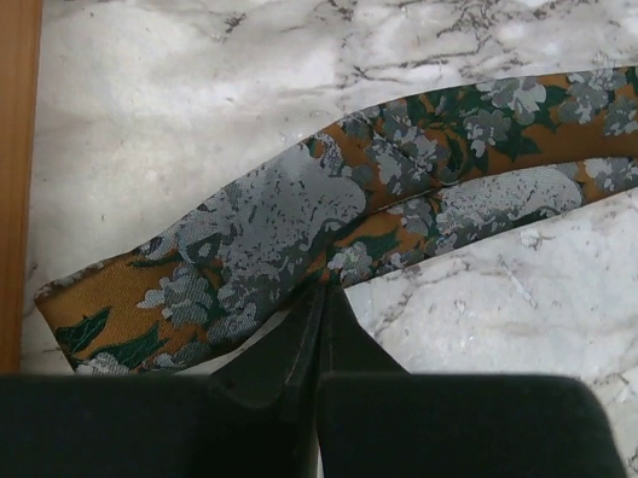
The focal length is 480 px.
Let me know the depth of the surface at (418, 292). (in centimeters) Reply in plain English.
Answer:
15.8 centimeters.
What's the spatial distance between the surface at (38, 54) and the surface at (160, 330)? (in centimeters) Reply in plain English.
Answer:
Close to 8.5 centimeters.
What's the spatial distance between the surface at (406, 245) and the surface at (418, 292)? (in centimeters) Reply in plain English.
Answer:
Roughly 1.7 centimeters in a straight line.
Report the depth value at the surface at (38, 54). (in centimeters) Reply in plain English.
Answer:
Somewhere near 13.7 centimeters.
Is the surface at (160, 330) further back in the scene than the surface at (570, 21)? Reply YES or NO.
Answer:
NO.
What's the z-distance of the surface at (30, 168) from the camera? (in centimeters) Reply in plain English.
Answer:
13.9 centimeters or so.
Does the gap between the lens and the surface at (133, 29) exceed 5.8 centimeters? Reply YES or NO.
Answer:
YES.
